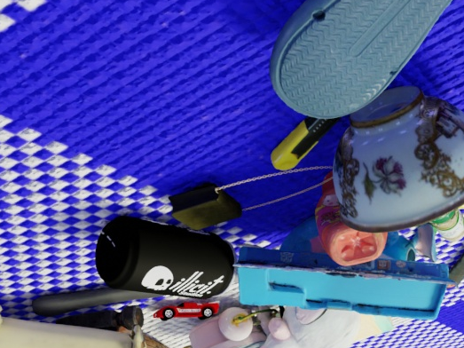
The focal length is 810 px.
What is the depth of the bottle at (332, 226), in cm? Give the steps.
Edges: (322, 183), (383, 250)
Actual size ≈ 9.7 cm
Size in the image = √((383 - 322)² + (250 - 183)²) = 91 px
Distance from the camera = focal length × actual size / size in the image = 810 × 9.7 / 91 = 86.3 cm
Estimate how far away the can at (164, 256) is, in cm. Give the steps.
Edges: (95, 249), (234, 266)
Actual size ≈ 15.8 cm
Size in the image = √((234 - 95)² + (266 - 249)²) = 140 px
Distance from the camera = focal length × actual size / size in the image = 810 × 15.8 / 140 = 91.4 cm
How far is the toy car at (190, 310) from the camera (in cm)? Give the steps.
Edges: (154, 312), (219, 310)
Actual size ≈ 9.1 cm
Size in the image = √((219 - 154)² + (312 - 310)²) = 65 px
Distance from the camera = focal length × actual size / size in the image = 810 × 9.1 / 65 = 113.4 cm
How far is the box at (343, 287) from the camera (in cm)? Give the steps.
Edges: (236, 274), (445, 293)
Actual size ≈ 24.0 cm
Size in the image = √((445 - 236)² + (293 - 274)²) = 210 px
Distance from the camera = focal length × actual size / size in the image = 810 × 24.0 / 210 = 92.6 cm
